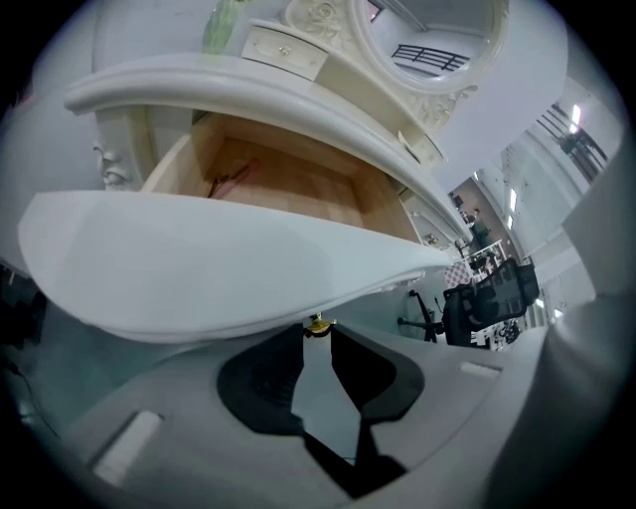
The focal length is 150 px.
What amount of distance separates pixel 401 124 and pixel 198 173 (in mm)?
606

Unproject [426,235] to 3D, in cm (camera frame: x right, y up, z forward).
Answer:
(32.0, 5.0, 37.8)

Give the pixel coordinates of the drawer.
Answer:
(198,267)

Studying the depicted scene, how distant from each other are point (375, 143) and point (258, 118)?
0.114m

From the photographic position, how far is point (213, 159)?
157 millimetres

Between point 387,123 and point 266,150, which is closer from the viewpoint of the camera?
point 266,150

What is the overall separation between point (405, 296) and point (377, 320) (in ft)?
1.735

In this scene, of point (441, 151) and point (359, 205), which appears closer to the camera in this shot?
point (359, 205)

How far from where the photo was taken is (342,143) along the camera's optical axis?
125 mm

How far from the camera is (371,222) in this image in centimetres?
29.3

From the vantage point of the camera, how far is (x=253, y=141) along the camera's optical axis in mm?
211

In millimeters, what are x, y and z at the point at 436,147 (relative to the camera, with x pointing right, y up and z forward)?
(434, 378, 390)

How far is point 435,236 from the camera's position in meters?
0.379

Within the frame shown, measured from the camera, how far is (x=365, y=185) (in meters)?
0.307

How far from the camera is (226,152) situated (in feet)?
0.565

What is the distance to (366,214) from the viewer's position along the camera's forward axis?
0.302 metres

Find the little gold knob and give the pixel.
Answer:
[318,322]

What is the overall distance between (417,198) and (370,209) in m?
0.097

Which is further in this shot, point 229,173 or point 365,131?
point 229,173
